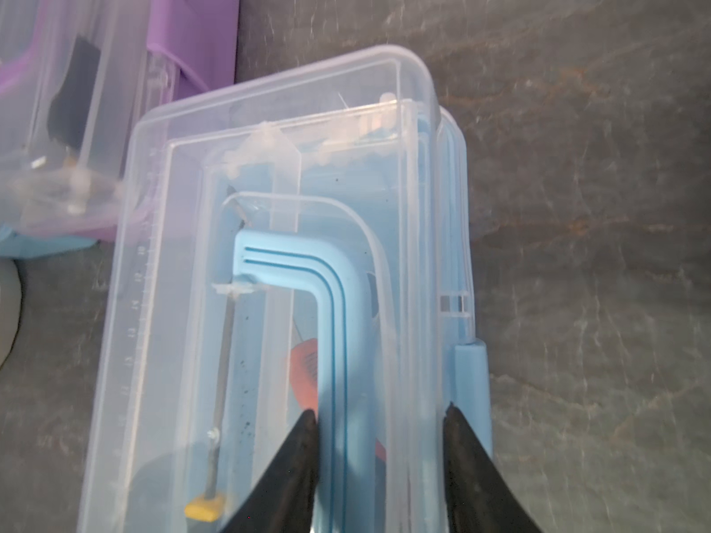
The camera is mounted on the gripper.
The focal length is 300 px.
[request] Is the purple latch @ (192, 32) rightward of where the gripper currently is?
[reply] Nope.
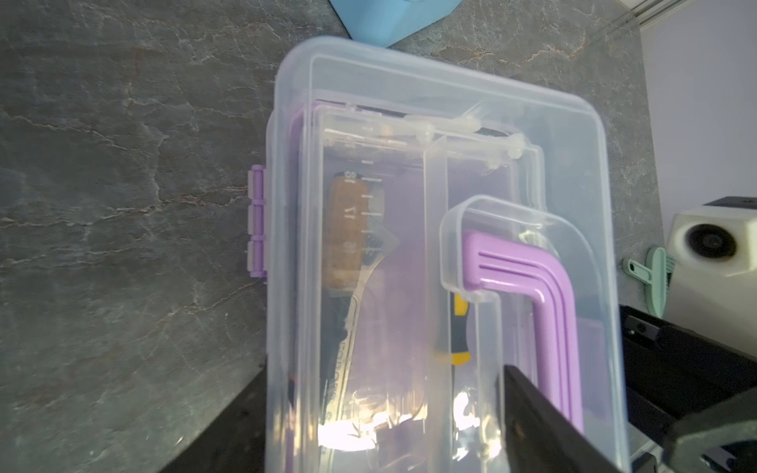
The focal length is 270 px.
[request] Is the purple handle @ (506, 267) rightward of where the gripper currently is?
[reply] Yep.
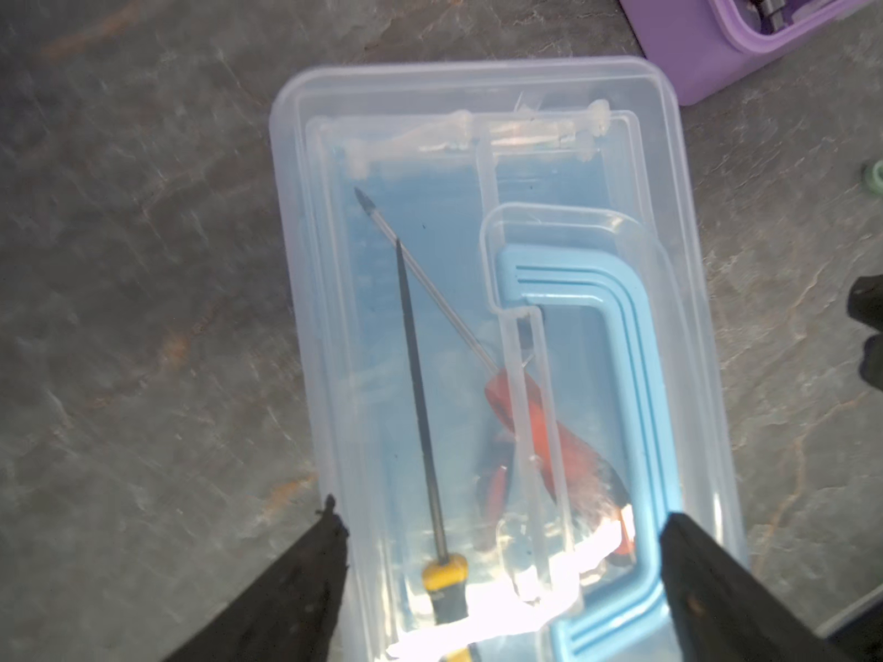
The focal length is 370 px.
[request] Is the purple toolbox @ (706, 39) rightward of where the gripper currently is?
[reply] Yep.
